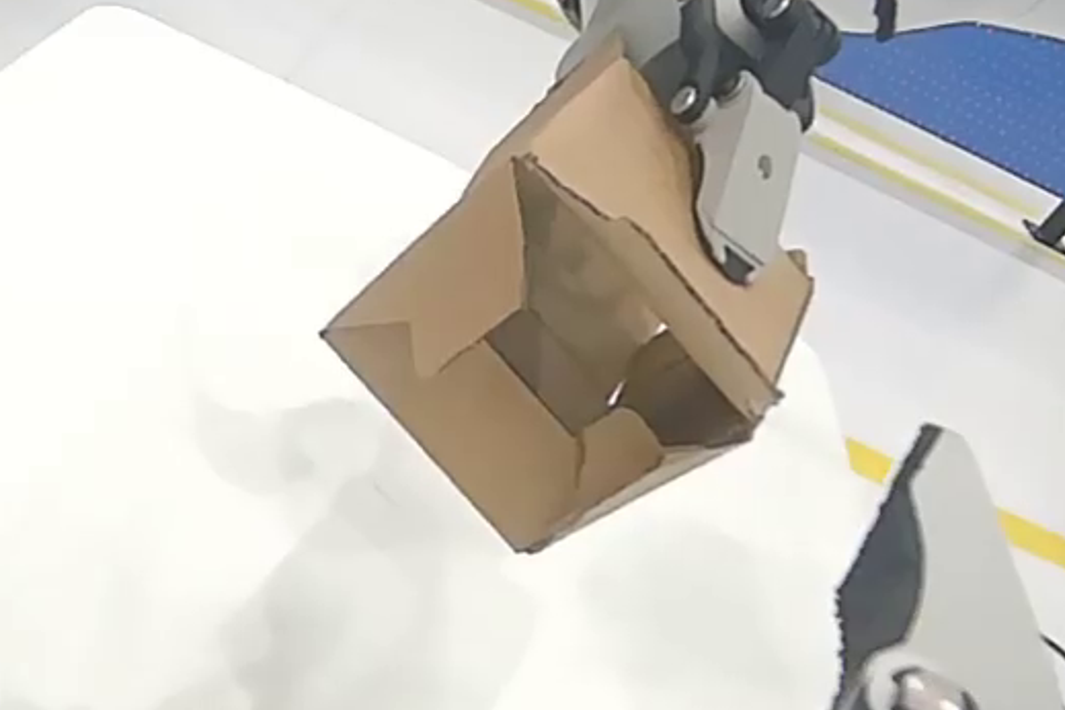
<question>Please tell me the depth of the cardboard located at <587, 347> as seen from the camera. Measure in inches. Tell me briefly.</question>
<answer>From the viewpoint of this photo, the cardboard located at <587, 347> is 9.6 inches away.</answer>
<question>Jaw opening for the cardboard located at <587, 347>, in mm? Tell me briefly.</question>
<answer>The estimated width of the cardboard located at <587, 347> is 88 millimeters.</answer>
